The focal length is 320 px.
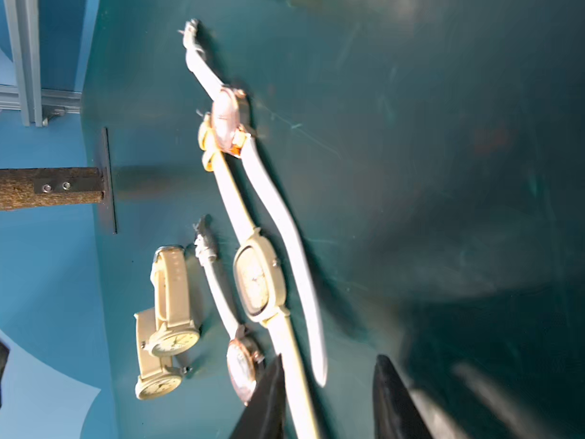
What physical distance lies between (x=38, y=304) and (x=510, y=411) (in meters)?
0.799

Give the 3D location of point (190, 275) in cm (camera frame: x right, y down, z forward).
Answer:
(-7.5, 3.8, 25.1)

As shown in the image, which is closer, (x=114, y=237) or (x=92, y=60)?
(x=114, y=237)

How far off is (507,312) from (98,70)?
61.4 cm

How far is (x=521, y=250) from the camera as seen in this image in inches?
2.79

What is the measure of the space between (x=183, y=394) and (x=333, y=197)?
9.84 inches

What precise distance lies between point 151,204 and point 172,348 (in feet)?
0.464

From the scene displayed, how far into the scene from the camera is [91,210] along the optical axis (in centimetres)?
71.4

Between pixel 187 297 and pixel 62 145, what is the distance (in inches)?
25.77

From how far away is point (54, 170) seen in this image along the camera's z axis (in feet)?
1.579

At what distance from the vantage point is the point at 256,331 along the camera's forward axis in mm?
173

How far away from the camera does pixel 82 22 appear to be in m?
0.522

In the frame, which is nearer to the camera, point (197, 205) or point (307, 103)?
point (307, 103)

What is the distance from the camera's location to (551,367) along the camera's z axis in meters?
0.068

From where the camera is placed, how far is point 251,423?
0.082 metres

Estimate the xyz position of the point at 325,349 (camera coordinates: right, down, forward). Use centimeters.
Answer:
(1.4, 4.9, 13.2)

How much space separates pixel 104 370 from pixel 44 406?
9.8 cm

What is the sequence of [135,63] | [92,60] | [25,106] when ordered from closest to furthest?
[135,63] → [92,60] → [25,106]

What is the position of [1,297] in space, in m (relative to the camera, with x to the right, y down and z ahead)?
(-0.523, 0.130, 0.644)

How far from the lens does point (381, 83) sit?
97 millimetres

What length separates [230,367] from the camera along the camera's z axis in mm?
181

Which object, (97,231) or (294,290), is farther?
(97,231)

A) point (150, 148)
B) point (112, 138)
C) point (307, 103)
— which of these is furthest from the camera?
point (112, 138)
